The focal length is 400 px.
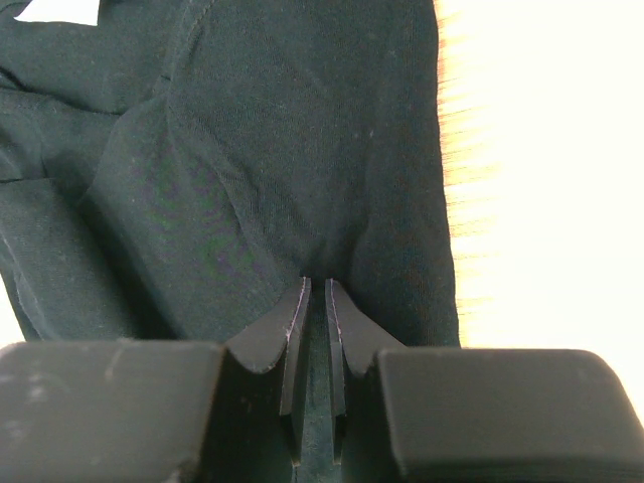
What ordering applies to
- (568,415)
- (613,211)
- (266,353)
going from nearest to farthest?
(568,415)
(266,353)
(613,211)

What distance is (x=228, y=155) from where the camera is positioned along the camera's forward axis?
0.455 ft

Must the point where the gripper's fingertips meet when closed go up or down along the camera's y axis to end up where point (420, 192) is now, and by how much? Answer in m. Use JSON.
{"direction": "up", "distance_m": 0.033}

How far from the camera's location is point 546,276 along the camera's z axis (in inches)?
4.81

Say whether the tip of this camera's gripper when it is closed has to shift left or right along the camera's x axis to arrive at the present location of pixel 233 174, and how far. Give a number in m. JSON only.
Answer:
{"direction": "left", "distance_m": 0.029}

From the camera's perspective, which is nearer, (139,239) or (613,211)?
(613,211)

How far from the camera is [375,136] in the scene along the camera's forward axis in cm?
12.2

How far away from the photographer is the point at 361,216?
130 millimetres

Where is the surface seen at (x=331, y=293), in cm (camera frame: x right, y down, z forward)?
(0.3, 1.7, 12.5)

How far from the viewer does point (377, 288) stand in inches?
5.21

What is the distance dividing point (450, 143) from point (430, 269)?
40 millimetres

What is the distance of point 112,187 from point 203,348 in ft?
0.503

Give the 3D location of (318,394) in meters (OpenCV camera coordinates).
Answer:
(-0.002, 0.060, 0.153)

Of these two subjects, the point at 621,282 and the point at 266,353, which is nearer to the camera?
the point at 266,353

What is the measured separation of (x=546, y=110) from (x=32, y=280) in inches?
8.40

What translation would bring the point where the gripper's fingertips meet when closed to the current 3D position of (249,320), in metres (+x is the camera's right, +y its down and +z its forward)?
(-0.027, 0.014, 0.008)

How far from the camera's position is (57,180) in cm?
17.6

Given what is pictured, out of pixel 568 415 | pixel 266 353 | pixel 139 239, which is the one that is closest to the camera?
pixel 568 415

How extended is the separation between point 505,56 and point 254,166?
0.278 feet

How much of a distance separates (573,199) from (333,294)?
76mm

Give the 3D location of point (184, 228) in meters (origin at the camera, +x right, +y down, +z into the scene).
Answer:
(-0.055, -0.005, 0.155)

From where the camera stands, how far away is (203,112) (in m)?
0.137

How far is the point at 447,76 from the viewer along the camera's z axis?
118 millimetres

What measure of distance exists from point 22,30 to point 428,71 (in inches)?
6.83

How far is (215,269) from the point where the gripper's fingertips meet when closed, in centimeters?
4.0

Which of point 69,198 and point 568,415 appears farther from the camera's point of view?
point 69,198

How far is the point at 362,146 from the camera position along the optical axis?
0.124 metres
